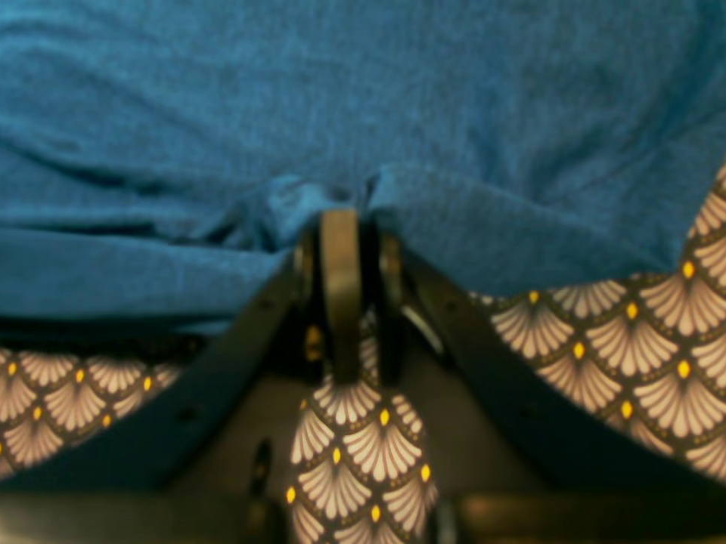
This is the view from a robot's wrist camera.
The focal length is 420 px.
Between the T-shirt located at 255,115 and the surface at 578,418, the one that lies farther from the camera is the T-shirt located at 255,115.
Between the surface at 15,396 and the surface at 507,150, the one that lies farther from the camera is the surface at 15,396.
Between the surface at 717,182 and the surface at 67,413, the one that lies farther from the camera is the surface at 67,413.
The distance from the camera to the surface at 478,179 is 7 inches.
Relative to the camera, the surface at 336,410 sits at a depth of 7 inches.
